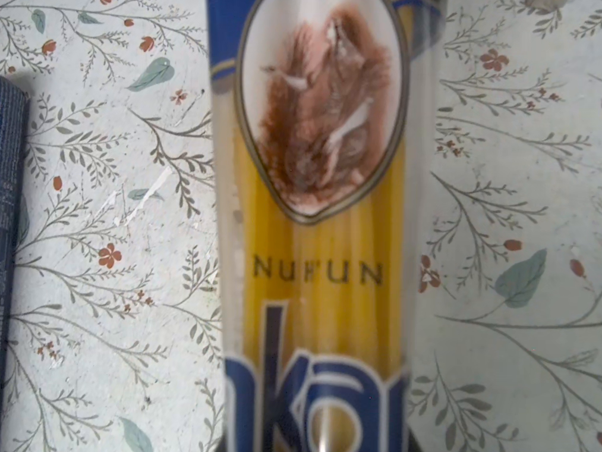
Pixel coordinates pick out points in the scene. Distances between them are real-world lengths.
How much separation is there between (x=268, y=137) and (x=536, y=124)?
20.0 cm

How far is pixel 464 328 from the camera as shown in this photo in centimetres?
20.0

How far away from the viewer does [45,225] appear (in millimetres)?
259

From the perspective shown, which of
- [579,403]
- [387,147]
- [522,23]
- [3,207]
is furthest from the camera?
[3,207]

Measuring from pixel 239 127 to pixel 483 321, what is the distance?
6.87 inches

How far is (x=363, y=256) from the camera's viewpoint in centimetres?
6.6

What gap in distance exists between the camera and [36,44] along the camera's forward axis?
0.957ft

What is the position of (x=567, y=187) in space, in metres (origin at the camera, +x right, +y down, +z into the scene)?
(0.141, -0.019, 0.203)

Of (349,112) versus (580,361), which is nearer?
(349,112)

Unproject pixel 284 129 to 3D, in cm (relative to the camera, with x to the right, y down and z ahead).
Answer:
(-0.3, -1.6, 7.1)

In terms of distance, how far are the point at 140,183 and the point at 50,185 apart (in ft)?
0.206

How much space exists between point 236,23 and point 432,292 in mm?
169

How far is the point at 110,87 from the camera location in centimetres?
27.2

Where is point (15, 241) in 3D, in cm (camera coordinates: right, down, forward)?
(-17.7, 0.8, 26.0)

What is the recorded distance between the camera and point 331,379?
0.064 metres

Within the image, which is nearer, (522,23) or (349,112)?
(349,112)

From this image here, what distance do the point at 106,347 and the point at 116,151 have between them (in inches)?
4.35

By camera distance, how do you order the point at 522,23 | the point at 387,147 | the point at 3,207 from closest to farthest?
the point at 387,147
the point at 522,23
the point at 3,207

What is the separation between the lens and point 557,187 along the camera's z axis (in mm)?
204

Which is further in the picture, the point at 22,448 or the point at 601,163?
the point at 22,448

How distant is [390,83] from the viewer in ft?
0.235

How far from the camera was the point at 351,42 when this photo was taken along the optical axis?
73mm

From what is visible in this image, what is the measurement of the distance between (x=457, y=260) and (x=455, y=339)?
3.7 centimetres
